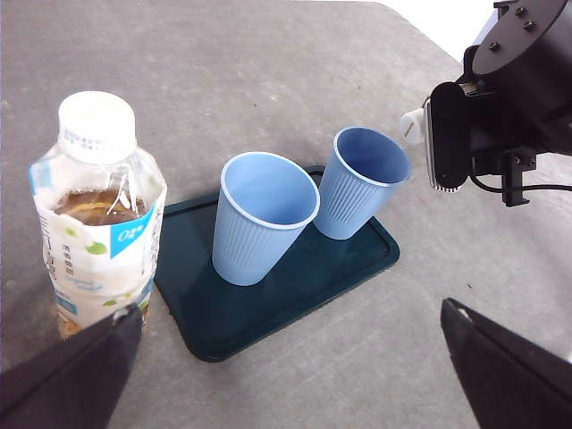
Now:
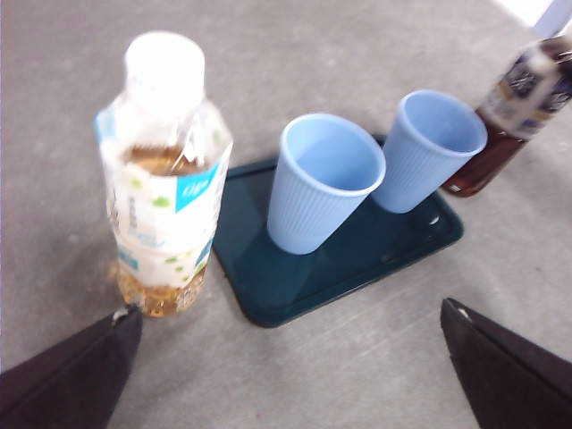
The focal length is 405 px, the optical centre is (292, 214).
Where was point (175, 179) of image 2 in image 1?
[109, 226]
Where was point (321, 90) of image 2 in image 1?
[264, 124]
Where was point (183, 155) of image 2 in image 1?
[119, 200]
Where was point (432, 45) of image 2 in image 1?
[367, 80]
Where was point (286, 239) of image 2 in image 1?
[231, 273]
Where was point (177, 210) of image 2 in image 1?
[112, 255]
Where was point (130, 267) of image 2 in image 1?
[68, 312]
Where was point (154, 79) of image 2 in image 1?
[84, 137]
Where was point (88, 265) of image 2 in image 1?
[26, 310]
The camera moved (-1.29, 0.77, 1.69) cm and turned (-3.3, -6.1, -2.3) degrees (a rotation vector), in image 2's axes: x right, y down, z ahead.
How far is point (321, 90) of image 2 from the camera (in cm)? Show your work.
Match in image 1: (264, 124)
Lens distortion: small
With the camera's turn undone = (264, 124) rotated by (3.3, 6.1, 2.3) degrees = (311, 99)
Shift in x = 311 − 321 = -10 px
Pixels from centre = 311 − 292 = 19 px
Depth = (focal length × move right − pixels from centre × move ahead) ÷ shift = (405 × (-1.29) − 19 × 1.69) ÷ (-10) = (-522.45 − 32.11) ÷ (-10) = -554.56 ÷ (-10) = 55.5 cm
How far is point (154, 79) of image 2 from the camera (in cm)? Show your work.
Match in image 1: (84, 137)
Lens distortion: small
With the camera's turn undone = (84, 137) rotated by (3.3, 6.1, 2.3) degrees = (137, 110)
Shift in y = 110 − 79 = 31 px
Pixels from centre = 110 − 214 = -104 px
Depth = (focal length × move down − pixels from centre × move ahead) ÷ shift = (405 × 0.77 − (-104) × 1.69) ÷ 31 = (311.85 − (-175.76)) ÷ 31 = 487.61 ÷ 31 = 15.7 cm
